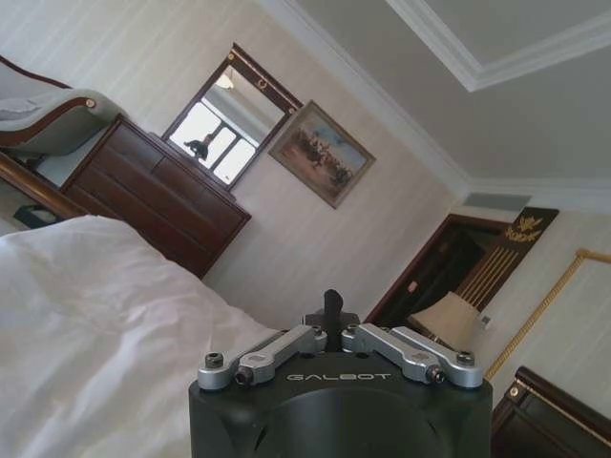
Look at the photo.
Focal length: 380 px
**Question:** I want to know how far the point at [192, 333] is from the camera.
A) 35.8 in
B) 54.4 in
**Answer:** A) 35.8 in

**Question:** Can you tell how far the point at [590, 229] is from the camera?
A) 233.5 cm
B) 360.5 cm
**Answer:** A) 233.5 cm

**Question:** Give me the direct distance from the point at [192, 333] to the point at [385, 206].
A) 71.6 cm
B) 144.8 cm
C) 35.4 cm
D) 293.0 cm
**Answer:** D) 293.0 cm

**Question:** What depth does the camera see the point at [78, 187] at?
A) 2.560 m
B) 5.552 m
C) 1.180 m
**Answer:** A) 2.560 m

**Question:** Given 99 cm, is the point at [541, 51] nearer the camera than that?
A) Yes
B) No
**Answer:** B) No

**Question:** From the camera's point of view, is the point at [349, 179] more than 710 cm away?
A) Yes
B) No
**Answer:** B) No

